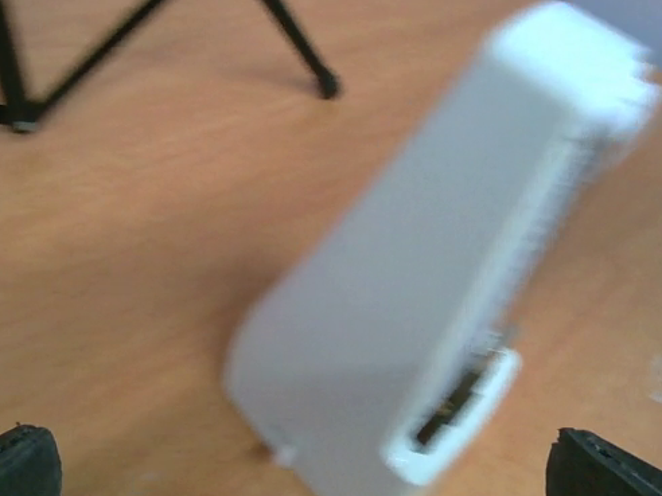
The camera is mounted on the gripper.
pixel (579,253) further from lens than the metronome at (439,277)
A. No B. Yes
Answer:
B. Yes
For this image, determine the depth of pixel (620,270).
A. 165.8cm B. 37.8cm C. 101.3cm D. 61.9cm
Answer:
B. 37.8cm
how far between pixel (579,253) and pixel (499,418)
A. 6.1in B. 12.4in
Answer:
A. 6.1in
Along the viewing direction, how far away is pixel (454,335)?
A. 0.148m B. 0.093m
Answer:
A. 0.148m
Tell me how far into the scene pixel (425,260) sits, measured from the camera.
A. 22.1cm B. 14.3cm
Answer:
B. 14.3cm
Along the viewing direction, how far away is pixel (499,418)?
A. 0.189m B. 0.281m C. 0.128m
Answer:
B. 0.281m
